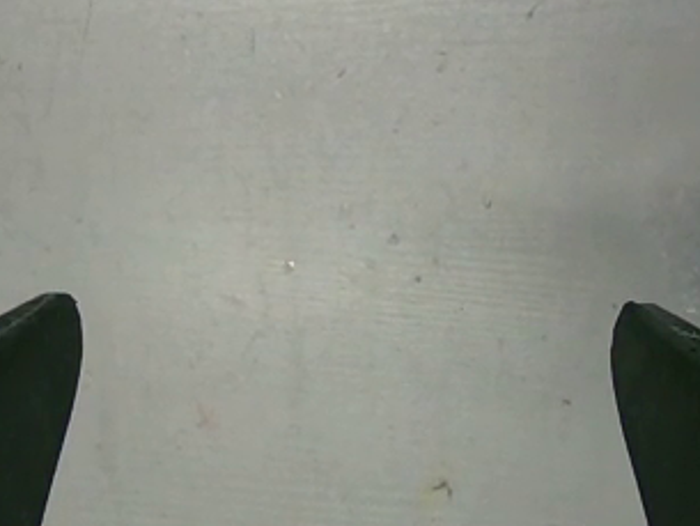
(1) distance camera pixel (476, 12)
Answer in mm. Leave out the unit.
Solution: 313
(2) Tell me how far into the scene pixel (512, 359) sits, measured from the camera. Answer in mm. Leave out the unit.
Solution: 342
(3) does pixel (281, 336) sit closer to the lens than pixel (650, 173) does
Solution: No
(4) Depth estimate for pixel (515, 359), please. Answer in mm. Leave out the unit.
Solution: 342
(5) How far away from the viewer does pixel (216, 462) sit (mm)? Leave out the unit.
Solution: 384
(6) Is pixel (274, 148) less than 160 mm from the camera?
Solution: No
